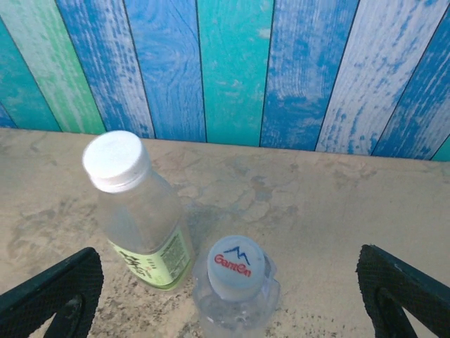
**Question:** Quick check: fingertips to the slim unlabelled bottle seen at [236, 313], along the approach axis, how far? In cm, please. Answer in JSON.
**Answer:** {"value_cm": 3.1}

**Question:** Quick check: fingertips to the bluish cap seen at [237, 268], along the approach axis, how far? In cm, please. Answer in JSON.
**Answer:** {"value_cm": 3.4}

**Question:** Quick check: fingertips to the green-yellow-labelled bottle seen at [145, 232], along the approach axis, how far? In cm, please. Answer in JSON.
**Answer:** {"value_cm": 9.2}

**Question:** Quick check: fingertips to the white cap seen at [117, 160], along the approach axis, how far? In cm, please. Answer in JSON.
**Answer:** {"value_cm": 8.6}

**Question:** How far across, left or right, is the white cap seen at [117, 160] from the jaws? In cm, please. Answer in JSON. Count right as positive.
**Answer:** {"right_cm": -7.1}

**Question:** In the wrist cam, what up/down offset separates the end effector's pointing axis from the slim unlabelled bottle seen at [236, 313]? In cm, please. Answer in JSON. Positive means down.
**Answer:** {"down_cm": 7.4}

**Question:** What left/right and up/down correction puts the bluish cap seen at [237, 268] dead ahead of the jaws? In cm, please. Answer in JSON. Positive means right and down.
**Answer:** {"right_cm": 0.4, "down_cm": 4.1}

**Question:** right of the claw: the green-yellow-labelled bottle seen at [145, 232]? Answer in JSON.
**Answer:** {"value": false}

